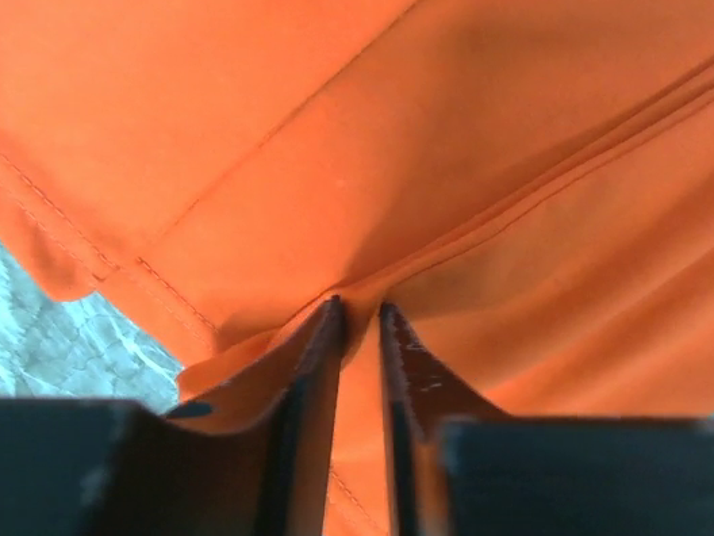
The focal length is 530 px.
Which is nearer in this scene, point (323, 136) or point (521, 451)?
point (521, 451)

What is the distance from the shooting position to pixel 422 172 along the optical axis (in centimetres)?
13.5

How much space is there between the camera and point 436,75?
0.124 metres

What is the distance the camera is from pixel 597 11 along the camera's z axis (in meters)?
0.112

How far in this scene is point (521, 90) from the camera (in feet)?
0.402

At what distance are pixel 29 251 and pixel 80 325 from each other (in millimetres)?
38

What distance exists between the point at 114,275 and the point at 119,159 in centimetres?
3.7

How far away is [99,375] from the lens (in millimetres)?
193

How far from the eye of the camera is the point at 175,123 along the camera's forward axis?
0.446 feet

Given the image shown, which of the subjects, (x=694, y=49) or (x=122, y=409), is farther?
(x=694, y=49)

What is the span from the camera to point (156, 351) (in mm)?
184

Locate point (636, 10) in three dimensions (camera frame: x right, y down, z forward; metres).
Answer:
(0.062, -0.057, 0.111)

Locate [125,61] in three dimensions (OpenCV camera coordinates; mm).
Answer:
(-57, -50, 129)

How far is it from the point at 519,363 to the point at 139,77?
5.01 inches

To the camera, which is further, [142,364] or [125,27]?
[142,364]

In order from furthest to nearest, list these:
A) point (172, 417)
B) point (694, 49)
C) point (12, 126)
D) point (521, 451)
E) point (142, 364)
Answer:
point (142, 364) > point (12, 126) > point (694, 49) > point (172, 417) > point (521, 451)

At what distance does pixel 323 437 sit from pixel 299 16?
0.094 metres

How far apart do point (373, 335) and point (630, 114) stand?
0.293 ft

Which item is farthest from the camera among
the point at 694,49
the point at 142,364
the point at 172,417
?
the point at 142,364

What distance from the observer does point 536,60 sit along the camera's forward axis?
0.119m

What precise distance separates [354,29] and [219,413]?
9.0cm

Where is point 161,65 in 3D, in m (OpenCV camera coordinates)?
(-0.048, -0.049, 0.129)

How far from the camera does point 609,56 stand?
116 mm
